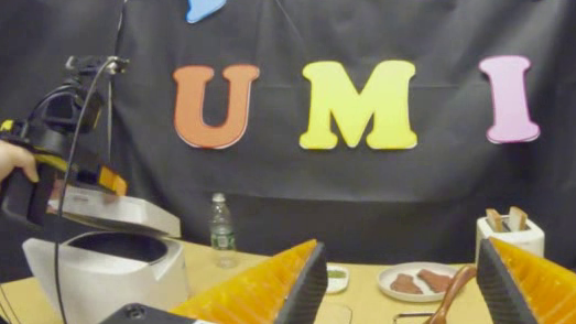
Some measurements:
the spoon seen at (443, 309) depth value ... 43.1 cm
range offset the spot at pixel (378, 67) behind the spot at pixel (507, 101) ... 15.4 cm
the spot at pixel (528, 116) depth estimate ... 86.7 cm
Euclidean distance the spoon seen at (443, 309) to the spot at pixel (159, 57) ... 119.1 cm
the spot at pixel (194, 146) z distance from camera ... 115.7 cm
